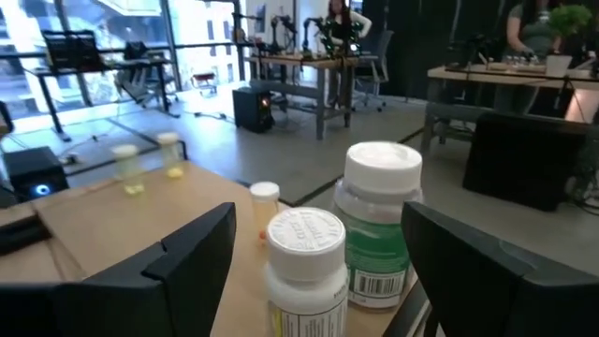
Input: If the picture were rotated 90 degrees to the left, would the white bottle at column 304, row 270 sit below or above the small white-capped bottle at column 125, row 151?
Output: above
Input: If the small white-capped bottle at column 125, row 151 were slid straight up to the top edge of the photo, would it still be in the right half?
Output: no
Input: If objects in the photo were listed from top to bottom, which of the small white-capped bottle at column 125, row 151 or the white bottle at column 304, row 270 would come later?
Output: the white bottle
